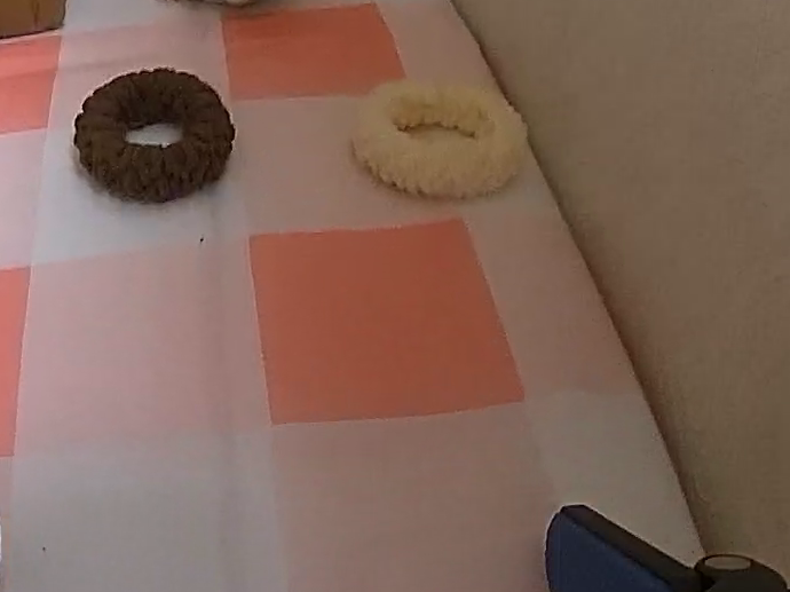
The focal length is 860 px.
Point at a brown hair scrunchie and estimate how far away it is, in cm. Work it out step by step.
Position in the image: (142, 173)
Edge pixels: (77, 151), (231, 121)
Size in pixels = sqrt((231 - 77)**2 + (151 - 121)**2) = 157 px
Actual size ~ 4.2 cm
Distance from the camera = focal length * actual size / size in pixels = 860 * 4.2 / 157 = 23.0 cm
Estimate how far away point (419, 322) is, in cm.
19.4
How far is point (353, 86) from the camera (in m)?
0.256
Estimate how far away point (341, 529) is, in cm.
16.1
